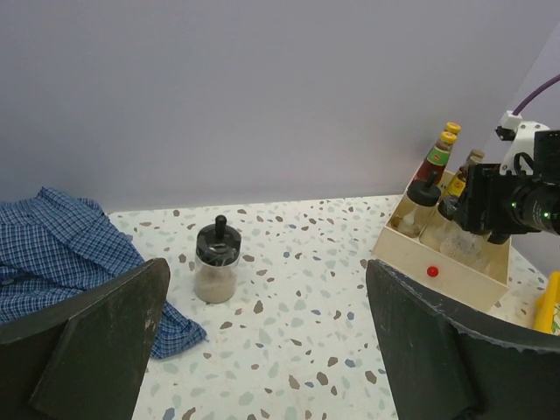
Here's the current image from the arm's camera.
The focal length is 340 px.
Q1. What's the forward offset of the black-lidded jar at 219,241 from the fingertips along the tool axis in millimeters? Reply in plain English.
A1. Approximately 202 mm.

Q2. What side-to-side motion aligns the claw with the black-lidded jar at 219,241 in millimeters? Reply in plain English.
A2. 81 mm left.

